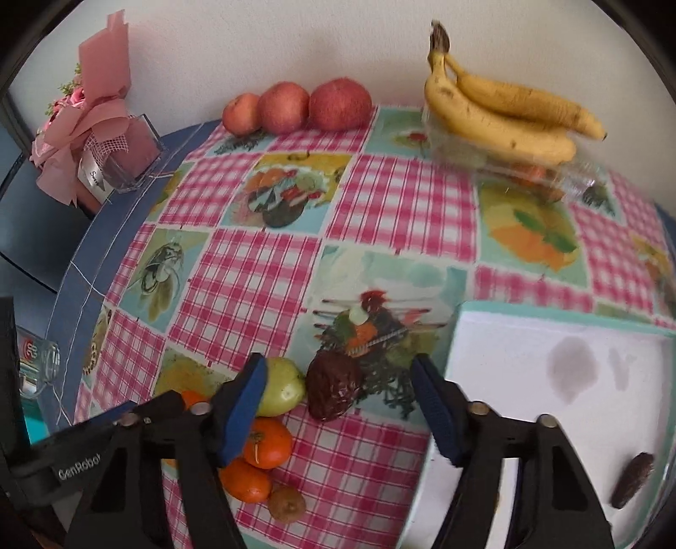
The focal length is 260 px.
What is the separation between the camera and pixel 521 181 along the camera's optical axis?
0.193 m

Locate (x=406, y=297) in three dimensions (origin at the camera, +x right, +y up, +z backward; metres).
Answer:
(0.050, -0.005, -0.181)

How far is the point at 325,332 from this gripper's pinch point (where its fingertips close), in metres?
0.056

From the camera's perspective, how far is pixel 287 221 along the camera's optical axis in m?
0.228

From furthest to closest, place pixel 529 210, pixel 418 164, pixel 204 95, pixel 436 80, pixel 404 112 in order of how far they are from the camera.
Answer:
pixel 204 95 → pixel 404 112 → pixel 418 164 → pixel 529 210 → pixel 436 80

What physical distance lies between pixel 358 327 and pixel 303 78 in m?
0.368

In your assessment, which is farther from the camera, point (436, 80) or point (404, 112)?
point (404, 112)

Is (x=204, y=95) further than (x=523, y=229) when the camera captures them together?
Yes

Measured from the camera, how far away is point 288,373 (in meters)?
0.146

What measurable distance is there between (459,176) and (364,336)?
0.603 feet

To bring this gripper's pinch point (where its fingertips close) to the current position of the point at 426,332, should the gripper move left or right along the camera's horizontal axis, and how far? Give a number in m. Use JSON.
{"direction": "right", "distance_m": 0.061}

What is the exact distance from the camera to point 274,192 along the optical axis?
0.812 ft

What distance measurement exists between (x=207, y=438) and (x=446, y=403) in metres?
0.080

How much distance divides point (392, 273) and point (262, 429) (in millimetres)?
140

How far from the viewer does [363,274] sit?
0.635 ft

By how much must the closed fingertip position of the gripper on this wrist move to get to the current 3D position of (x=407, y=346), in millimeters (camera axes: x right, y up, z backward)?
(47, -1, -40)

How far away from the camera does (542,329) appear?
0.468 feet

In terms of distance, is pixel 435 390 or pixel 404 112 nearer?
pixel 435 390

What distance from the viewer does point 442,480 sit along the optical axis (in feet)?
0.403

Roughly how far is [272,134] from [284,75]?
0.116 m

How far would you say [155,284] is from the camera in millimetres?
237

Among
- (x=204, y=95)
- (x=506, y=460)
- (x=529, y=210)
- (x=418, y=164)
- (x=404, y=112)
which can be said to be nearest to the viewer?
(x=506, y=460)

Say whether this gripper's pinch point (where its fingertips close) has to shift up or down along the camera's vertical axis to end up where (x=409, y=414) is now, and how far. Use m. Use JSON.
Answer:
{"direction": "down", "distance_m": 0.044}

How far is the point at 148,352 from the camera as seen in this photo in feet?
0.669

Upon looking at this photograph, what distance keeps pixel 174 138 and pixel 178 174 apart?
206 mm

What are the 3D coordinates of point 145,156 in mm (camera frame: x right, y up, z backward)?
(-363, 255, -345)

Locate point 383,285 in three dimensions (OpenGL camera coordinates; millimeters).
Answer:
(34, 3, -188)
